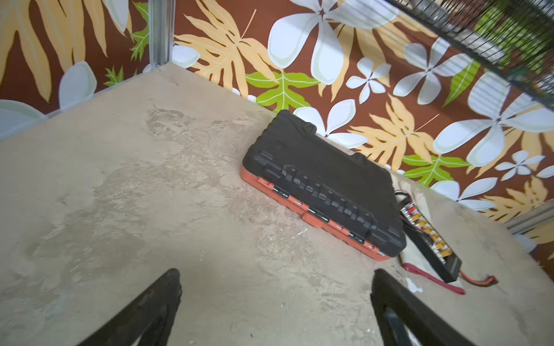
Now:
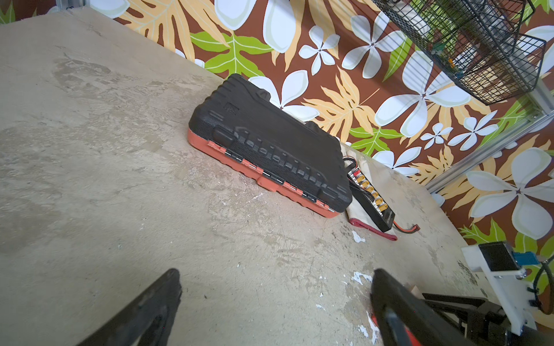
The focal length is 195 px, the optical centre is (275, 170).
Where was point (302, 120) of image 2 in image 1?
[348, 147]
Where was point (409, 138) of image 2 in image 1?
[479, 167]
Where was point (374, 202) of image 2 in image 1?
[434, 246]
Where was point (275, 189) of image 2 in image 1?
[320, 225]
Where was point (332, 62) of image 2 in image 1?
[382, 90]
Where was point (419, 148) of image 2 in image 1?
[494, 179]
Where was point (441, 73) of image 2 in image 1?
[523, 95]
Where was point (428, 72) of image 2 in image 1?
[504, 94]
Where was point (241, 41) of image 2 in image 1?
[290, 77]
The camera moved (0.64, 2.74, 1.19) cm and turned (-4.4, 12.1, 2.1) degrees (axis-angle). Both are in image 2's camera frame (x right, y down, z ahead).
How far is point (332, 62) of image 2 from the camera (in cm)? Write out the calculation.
In image 1: (382, 90)
Lens distortion: small, but non-square pixels can throw off triangulation
Estimated depth ≈ 49.9 cm
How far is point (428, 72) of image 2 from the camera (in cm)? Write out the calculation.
In image 1: (504, 94)
Lens distortion: small, but non-square pixels can throw off triangulation
Estimated depth ≈ 52.8 cm
